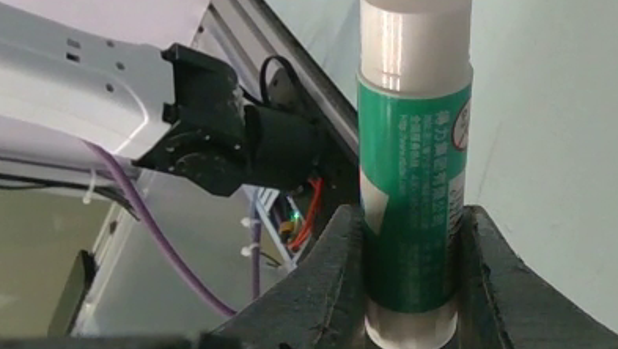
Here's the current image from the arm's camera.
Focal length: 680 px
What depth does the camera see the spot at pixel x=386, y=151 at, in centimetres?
11.3
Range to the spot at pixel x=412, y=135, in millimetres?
110
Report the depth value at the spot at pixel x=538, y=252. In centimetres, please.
36.9
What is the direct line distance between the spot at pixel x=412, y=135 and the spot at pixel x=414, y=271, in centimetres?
2.2
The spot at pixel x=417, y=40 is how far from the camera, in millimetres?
101
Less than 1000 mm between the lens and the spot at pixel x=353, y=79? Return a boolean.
True
